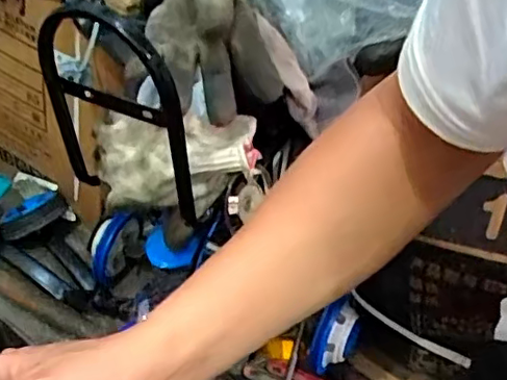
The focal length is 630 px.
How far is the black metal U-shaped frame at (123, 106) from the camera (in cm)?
50.5
